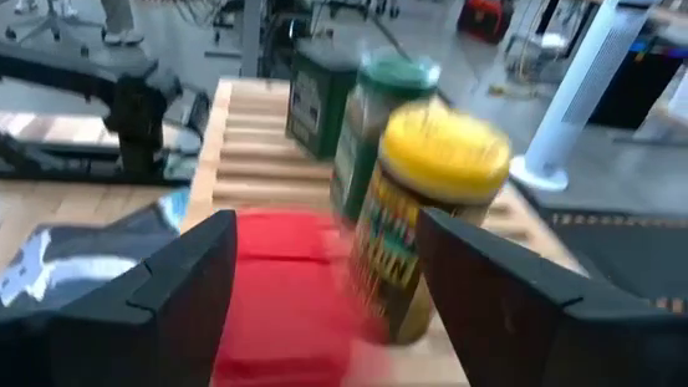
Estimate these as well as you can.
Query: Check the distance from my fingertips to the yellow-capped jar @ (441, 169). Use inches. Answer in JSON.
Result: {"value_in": 2.3}
